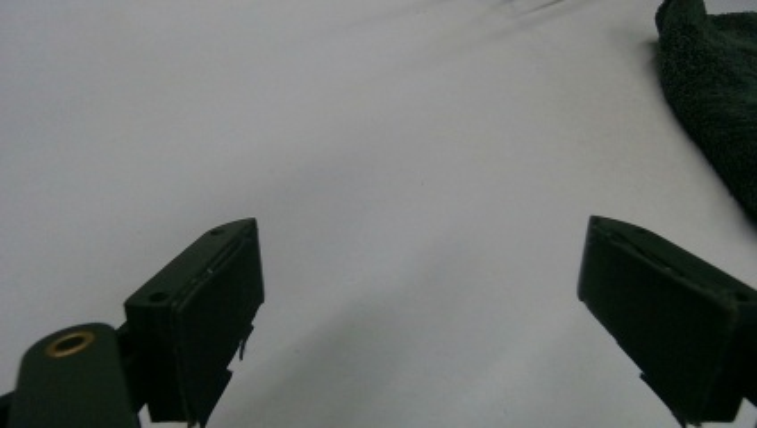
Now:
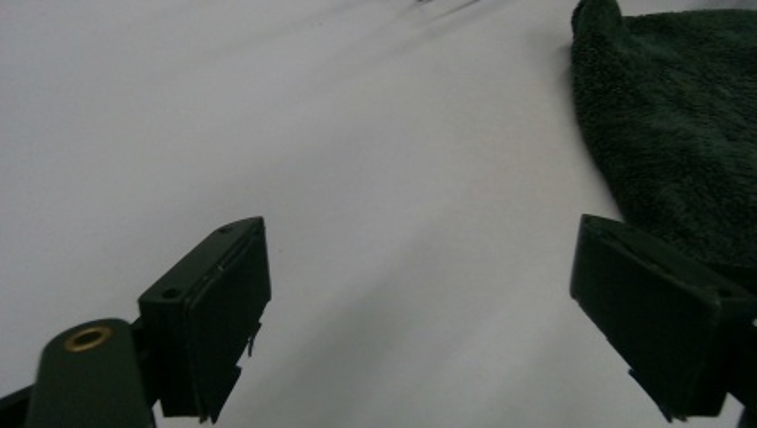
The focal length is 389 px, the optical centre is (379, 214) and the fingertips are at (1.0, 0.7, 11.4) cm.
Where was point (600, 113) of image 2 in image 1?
[695, 90]
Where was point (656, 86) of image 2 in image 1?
[745, 70]
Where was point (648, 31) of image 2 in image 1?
[729, 27]
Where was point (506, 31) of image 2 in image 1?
[590, 26]
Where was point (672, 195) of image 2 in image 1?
out of view
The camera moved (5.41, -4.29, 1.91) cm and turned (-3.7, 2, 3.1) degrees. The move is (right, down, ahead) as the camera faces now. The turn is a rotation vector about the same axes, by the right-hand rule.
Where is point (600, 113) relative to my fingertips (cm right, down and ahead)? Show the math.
Same point in image 1: (695, 90)
Lens distortion: small
Without the rotation = (695, 90) rotated by (3.7, -2, -3.1) degrees = (673, 49)
Shift in x = 673 − 600 = 73 px
Pixels from centre = 673 − 379 = 294 px
Depth = (focal length × move right − pixels from centre × move ahead) ÷ shift = (389 × 5.41 − 294 × 1.91) ÷ 73 = (2104.49 − 561.54) ÷ 73 = 1542.95 ÷ 73 = 21.1 cm
Right of the camera = (x − centre x) × depth ÷ focal length = (600 − 379) × 21.1 ÷ 389 = 12.0 cm
Down from the camera = (y − centre y) × depth ÷ focal length = (113 − 214) × 21.1 ÷ 389 = -5.5 cm
From the fingertips = (right, down, depth) − fingertips = (12.0, -5.5, 21.1) − (1.0, 0.7, 11.4) = (11.0, -6.2, 9.7) cm
Between the fingers? no
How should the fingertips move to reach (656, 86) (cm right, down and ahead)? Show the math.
Same point in image 1: (745, 70)
Lens distortion: small
Without the rotation = (745, 70) rotated by (3.7, -2, -3.1) degrees = (721, 26)
Shift in x = 721 − 656 = 65 px
Pixels from centre = 721 − 379 = 342 px
Depth = (focal length × move right − pixels from centre × move ahead) ÷ shift = (389 × 5.41 − 342 × 1.91) ÷ 65 = (2104.49 − 653.22) ÷ 65 = 1451.27 ÷ 65 = 22.3 cm
Right of the camera ≈ 16.1 cm
Down from the camera ≈ -7.4 cm
From the fingertips = (right, down, depth) − fingertips = (16.1, -7.4, 22.3) − (1.0, 0.7, 11.4) = (15.1, -8.1, 10.9) cm
Between the fingers? no
